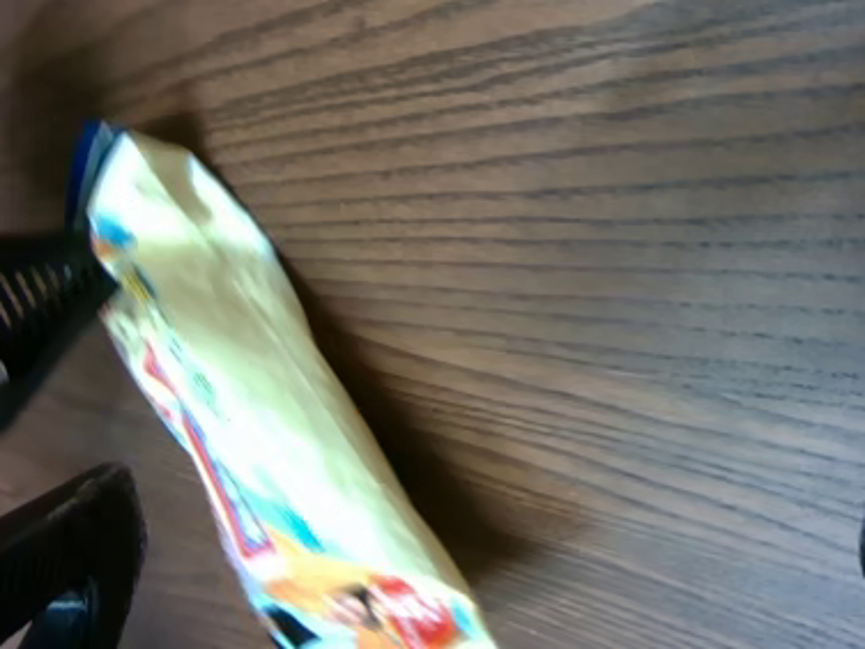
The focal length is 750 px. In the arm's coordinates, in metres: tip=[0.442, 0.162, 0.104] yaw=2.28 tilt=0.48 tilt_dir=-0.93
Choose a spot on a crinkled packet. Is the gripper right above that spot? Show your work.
Crinkled packet: pixel (350, 578)
Going straight down, the gripper lands at: (706, 221)
Error right in the image ≈ -0.093 m
Error up in the image ≈ -0.133 m
Image right, in the arm's axes = (cos(yaw), sin(yaw)) = (cos(2.28), sin(2.28)) = (-0.651, 0.759)
Image up, in the arm's axes = (-sin(yaw), cos(yaw)) = (-0.759, -0.651)
Move = error right * image right + error up * image up = -0.093 * (-0.651, 0.759) + (-0.133) * (-0.759, -0.651) = (0.161, 0.016) m
New position = tip + move = (0.442, 0.162) + (0.161, 0.016) = (0.603, 0.178) m
Distance to move = sqrt(0.161^2 + 0.016^2) = 0.162 m
Lined up (within 0.02 m)? 0.162 >= 0.02, so no
